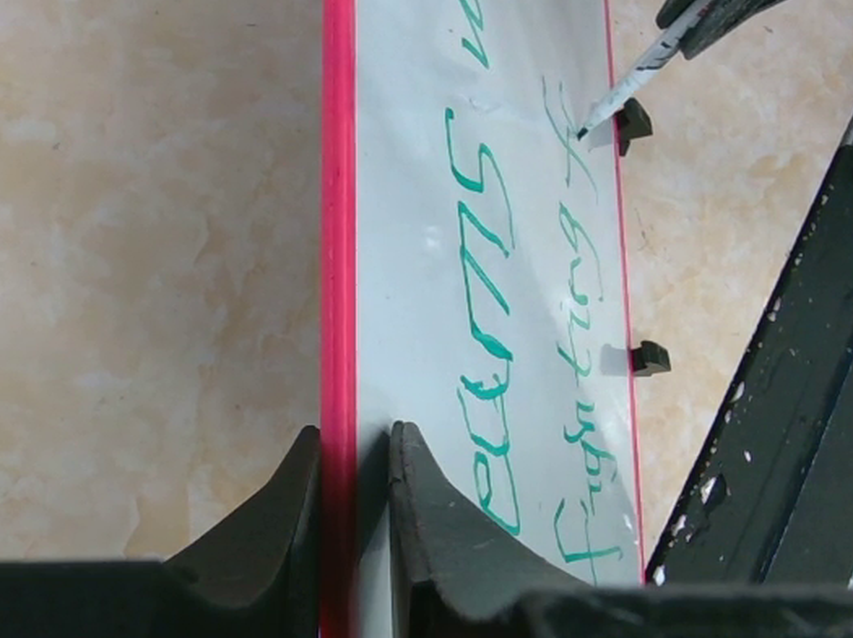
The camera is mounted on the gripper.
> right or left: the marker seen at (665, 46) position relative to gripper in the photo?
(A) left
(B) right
(B)
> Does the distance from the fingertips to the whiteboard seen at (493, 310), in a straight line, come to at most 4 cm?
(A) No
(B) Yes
(A)
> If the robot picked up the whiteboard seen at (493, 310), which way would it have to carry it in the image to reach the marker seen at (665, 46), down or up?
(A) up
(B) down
(A)
